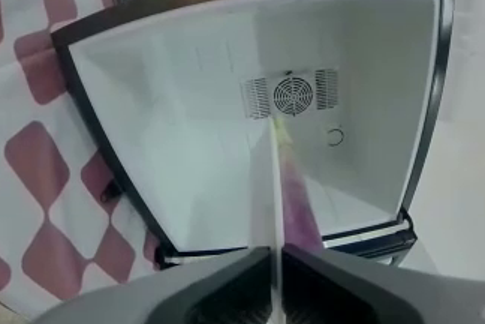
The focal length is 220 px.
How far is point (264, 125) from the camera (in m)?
0.524
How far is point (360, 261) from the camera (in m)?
0.082
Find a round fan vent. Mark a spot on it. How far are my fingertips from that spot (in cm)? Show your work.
Where the fingertips would meet: pixel (281, 244), depth: about 11.0 cm
Round fan vent: pixel (289, 90), depth: about 47.9 cm
Ahead = object depth - fingertip depth = 47.9 - 11.0 = 36.9 cm
Right of the fingertips: about 4.2 cm
Down from the fingertips: about -16.1 cm
Total distance = sqrt(ahead^2 + right^2 + down^2) = sqrt(36.9^2 + 4.2^2 + (-16.1)^2) = 40.5 cm
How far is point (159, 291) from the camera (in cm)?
6.4
